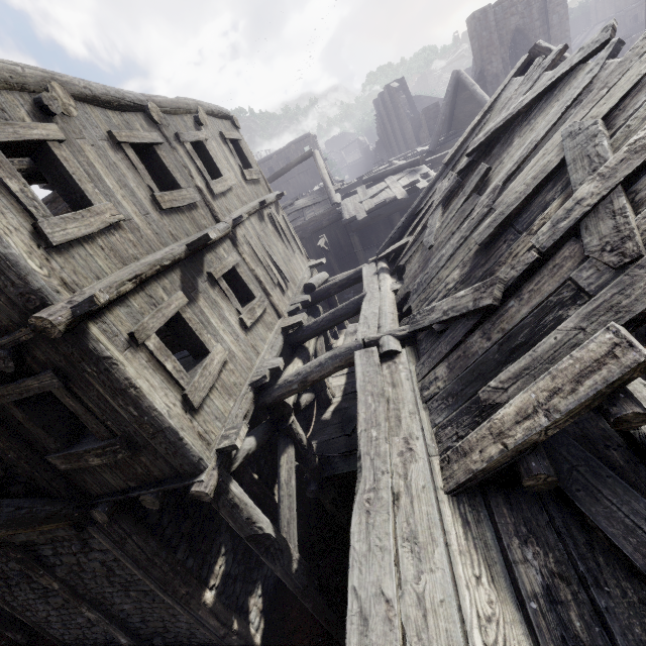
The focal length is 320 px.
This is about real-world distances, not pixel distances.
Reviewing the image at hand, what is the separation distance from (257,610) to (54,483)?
5.41m

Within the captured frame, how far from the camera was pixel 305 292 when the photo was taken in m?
10.1

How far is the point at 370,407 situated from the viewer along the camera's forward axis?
4.20 m

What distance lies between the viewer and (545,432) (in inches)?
93.3

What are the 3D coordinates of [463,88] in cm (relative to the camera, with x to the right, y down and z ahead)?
(819, -1365, 1878)

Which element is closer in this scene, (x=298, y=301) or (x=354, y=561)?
(x=354, y=561)

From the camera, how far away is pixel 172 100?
7434 millimetres

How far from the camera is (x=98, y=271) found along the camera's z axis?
14.1 ft

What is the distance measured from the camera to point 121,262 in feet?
15.4

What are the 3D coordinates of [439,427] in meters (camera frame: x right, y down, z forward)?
(1.28, 1.15, 3.55)

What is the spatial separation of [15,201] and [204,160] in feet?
17.8

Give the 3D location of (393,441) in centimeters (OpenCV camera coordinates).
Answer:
(80, 135, 369)

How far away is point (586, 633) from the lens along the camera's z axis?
195cm

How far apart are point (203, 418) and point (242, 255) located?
427 centimetres

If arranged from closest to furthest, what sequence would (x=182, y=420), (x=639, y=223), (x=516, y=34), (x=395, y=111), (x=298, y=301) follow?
(x=639, y=223)
(x=182, y=420)
(x=298, y=301)
(x=516, y=34)
(x=395, y=111)

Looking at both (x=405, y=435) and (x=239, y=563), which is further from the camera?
(x=239, y=563)

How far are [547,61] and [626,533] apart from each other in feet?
23.4

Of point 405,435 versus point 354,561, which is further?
point 405,435

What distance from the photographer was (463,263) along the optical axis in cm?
485

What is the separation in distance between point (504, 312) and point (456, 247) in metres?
2.15

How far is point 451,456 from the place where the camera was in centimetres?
313

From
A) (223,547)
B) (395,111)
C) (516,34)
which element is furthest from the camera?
(395,111)

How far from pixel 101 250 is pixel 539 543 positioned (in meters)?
5.74
